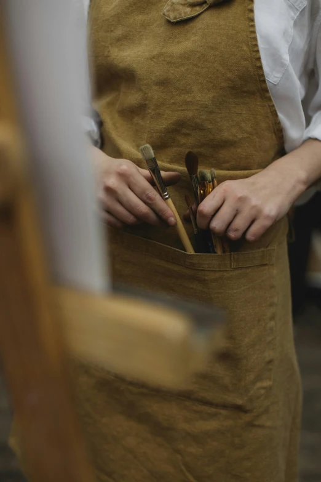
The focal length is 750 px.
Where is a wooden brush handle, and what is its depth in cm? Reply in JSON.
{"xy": [181, 228], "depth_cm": 108.1}
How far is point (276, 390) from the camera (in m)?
1.171
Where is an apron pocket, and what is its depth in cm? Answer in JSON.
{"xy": [220, 292], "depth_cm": 110.3}
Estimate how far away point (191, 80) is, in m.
1.072
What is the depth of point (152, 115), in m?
1.112
